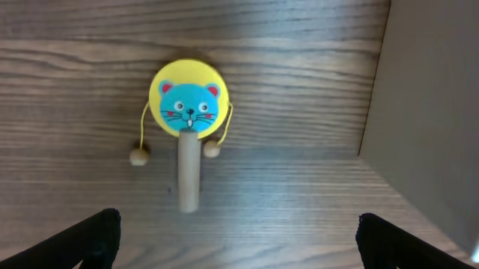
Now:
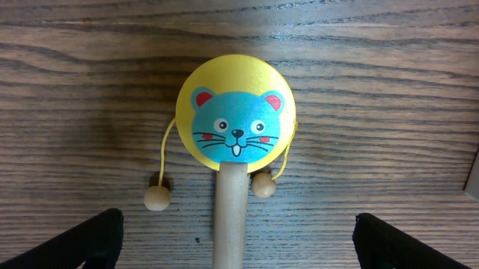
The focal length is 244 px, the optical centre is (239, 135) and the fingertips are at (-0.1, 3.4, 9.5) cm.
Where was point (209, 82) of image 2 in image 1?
[170, 77]
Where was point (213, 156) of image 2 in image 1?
[174, 127]
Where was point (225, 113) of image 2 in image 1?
[181, 97]
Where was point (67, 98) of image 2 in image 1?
[77, 87]
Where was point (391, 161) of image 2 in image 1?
[304, 134]
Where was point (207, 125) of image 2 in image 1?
[170, 106]
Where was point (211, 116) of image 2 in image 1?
[172, 99]
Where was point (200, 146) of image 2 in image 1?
[166, 120]
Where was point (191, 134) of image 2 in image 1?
[160, 112]
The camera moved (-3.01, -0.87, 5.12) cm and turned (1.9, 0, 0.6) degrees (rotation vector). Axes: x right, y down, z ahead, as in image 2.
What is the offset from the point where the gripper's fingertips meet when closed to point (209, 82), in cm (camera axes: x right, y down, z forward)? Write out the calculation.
Same point in image 1: (170, 77)
Lens distortion: small
Without the rotation = (170, 77) rotated by (-1.9, 0, -0.6) degrees = (170, 86)
Parallax in x = 170 - 209 = -39 px
Pixels from centre = 170 - 239 = -69 px
Depth = (focal length × move right - pixels from centre × move ahead) / parallax = (244 × (-3.01) - (-69) × 5.12) / (-39) = (-734.44 - (-353.28)) / (-39) = -381.16 / (-39) = 9.8 cm
Right of the camera = (x - centre x) × depth / focal length = (209 - 239) × 9.8 / 244 = -1.2 cm
Down from the camera = (y - centre y) × depth / focal length = (82 - 135) × 9.8 / 244 = -2.1 cm
From the fingertips = (right, down, depth) - fingertips = (-1.2, -2.1, 9.8) - (-0.1, 3.4, 9.5) = (-1.1, -5.5, 0.3) cm
Would closing now pinch that exact spot? no
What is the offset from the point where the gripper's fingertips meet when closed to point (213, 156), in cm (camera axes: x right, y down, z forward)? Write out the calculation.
Same point in image 1: (174, 127)
Lens distortion: small
Without the rotation = (174, 127) rotated by (-1.9, 0, -0.6) degrees = (174, 136)
Parallax in x = 174 - 213 = -39 px
Pixels from centre = 174 - 239 = -65 px
Depth = (focal length × move right - pixels from centre × move ahead) / parallax = (244 × (-3.01) - (-65) × 5.12) / (-39) = (-734.44 - (-332.8)) / (-39) = -401.64 / (-39) = 10.3 cm
Right of the camera = (x - centre x) × depth / focal length = (213 - 239) × 10.3 / 244 = -1.1 cm
Down from the camera = (y - centre y) × depth / focal length = (156 - 135) × 10.3 / 244 = 0.9 cm
From the fingertips = (right, down, depth) - fingertips = (-1.1, 0.9, 10.3) - (-0.1, 3.4, 9.5) = (-1.0, -2.5, 0.8) cm
Would closing now pinch that exact spot? no
